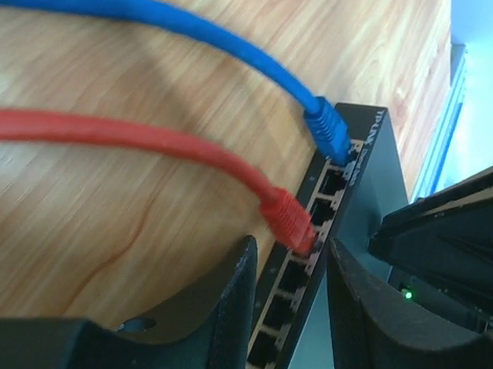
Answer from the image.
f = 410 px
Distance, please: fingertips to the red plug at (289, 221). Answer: about 1.1 centimeters
